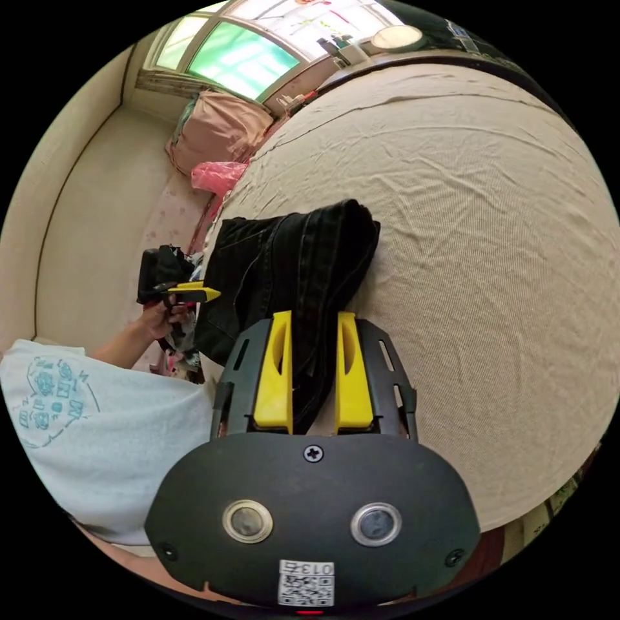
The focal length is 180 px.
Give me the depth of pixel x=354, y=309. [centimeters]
24.4 cm

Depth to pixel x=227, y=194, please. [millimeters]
1013 mm

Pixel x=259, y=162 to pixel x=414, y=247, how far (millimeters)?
950 mm

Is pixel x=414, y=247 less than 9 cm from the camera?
no

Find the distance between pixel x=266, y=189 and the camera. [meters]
0.544 m

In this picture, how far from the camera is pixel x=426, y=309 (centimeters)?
18.4 cm

